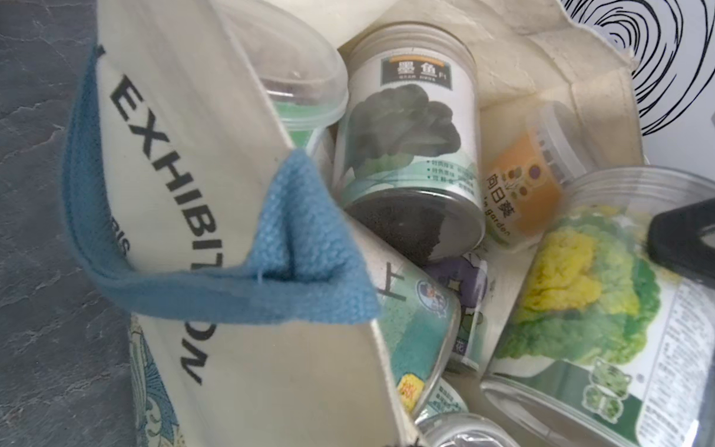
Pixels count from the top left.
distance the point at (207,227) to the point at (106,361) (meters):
0.186
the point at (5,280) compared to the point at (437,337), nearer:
point at (437,337)
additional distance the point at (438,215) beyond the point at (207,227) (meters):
0.091
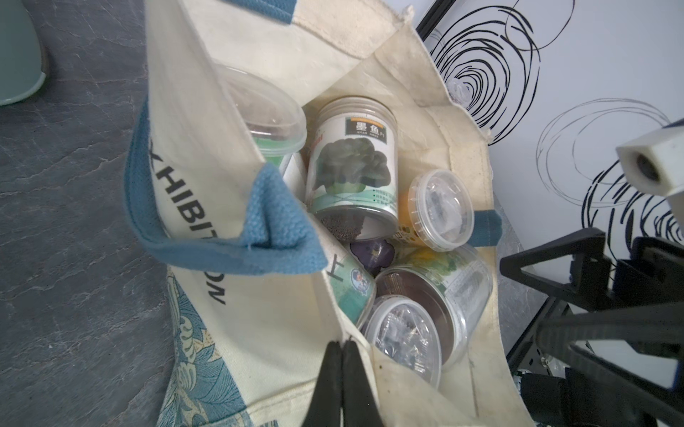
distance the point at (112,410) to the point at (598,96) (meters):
0.807
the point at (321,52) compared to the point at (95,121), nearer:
point at (321,52)
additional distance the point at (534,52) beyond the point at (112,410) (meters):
0.323
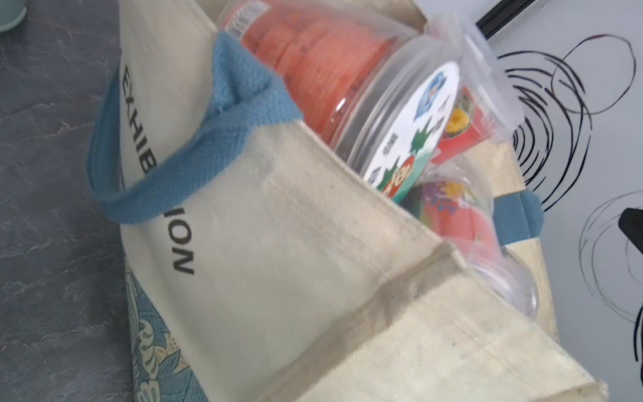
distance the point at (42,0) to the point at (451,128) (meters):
0.350
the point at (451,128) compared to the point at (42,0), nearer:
point at (451,128)
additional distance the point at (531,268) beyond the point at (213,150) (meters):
0.169
